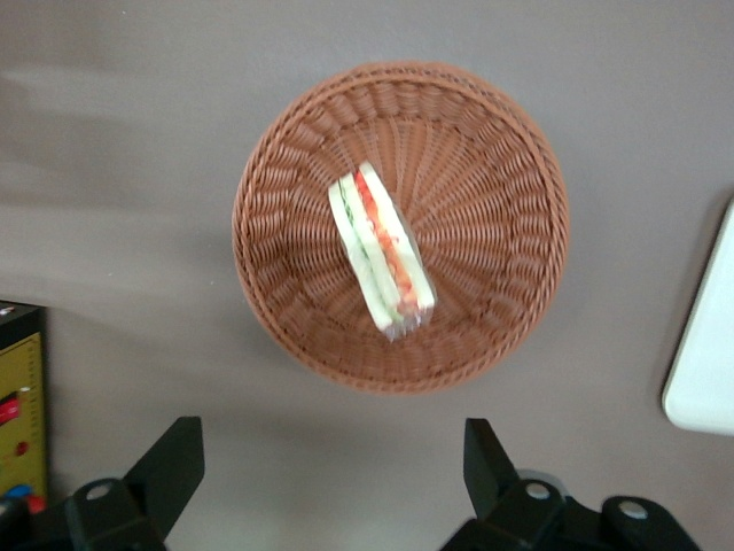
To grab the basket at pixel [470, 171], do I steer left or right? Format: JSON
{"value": "right"}
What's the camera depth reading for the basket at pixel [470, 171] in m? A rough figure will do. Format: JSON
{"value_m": 0.41}
